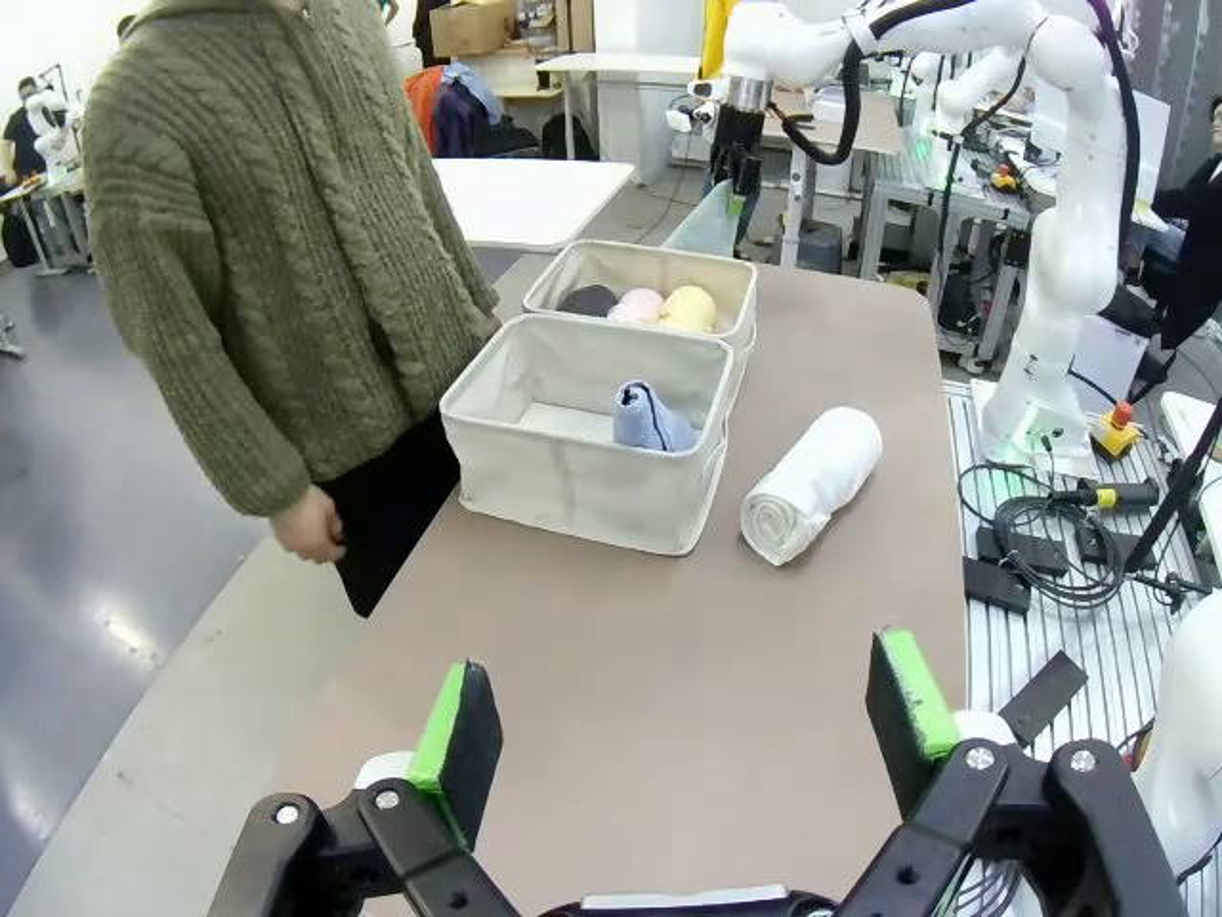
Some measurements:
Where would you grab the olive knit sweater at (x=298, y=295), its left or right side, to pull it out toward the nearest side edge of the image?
left

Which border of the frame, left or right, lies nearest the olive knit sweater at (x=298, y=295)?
left

